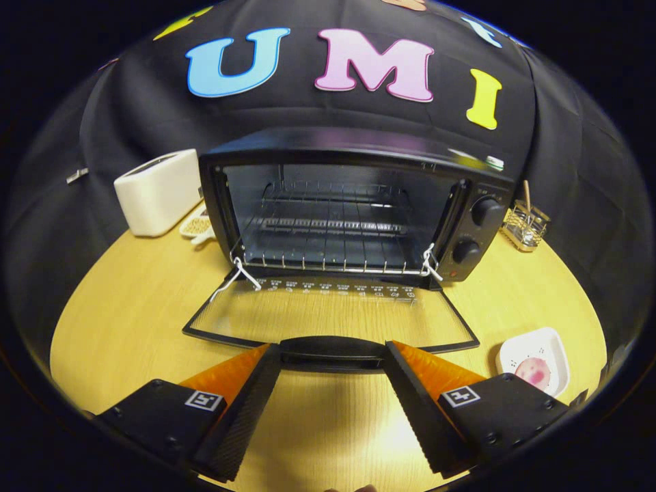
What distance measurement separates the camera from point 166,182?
1.137 feet

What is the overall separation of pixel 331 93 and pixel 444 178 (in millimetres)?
532

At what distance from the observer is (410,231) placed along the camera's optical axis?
0.338 metres

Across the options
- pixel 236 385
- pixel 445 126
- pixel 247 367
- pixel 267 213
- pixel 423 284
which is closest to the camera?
pixel 236 385

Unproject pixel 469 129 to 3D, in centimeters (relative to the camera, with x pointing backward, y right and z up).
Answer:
(-55.0, 47.5, 46.5)

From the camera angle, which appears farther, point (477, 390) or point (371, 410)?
point (371, 410)

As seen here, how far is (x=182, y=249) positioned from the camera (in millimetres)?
346

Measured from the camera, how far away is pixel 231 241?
0.822 ft

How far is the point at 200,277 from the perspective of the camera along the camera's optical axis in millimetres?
293

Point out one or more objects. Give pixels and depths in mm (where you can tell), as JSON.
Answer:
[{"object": "wire rack", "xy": [327, 256]}, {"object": "food", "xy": [534, 371]}, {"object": "toaster oven", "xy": [354, 205], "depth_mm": 402}, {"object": "small white dish", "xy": [556, 352]}]

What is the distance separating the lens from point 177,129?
485 mm

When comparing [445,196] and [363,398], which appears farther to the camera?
[445,196]

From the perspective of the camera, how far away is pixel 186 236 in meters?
0.376

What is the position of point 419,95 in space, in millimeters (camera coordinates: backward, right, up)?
(-487, 274, 532)

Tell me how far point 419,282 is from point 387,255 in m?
0.061

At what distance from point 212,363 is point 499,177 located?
392mm

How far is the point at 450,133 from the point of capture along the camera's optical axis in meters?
0.569

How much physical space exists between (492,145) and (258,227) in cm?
85.1
